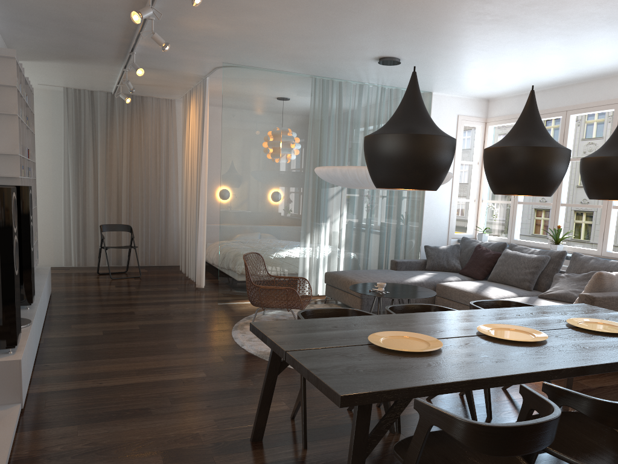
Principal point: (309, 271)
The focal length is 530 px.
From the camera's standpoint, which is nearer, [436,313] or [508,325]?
[508,325]

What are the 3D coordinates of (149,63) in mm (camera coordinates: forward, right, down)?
(6259, -1865, -2442)

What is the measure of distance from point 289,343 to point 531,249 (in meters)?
4.60

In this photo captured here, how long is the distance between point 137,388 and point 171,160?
5895 millimetres

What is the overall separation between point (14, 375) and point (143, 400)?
767mm

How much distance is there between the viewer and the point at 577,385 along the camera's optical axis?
13.5ft

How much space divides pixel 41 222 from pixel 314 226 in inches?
184

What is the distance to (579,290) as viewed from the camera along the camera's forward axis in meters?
5.13

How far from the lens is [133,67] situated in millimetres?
5611

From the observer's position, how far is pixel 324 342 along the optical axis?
8.29ft

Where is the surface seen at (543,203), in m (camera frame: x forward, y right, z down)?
(6.69, 2.94, -0.86)

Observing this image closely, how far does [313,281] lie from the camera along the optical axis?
22.6 feet

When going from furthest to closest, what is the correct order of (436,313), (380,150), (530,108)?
(436,313), (530,108), (380,150)

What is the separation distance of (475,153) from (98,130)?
39.3 metres

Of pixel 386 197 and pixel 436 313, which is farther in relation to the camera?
pixel 386 197

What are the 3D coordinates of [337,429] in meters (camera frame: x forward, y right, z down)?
(3.16, 0.17, 0.93)

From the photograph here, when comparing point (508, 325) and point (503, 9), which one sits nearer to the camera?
point (508, 325)

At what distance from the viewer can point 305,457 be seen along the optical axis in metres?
2.81

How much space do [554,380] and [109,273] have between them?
239 inches

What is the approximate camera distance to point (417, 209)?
24.1ft

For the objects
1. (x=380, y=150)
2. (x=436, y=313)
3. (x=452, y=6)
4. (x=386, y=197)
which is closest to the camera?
(x=380, y=150)

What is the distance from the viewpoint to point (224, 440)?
9.72 ft

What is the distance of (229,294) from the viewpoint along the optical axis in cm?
648
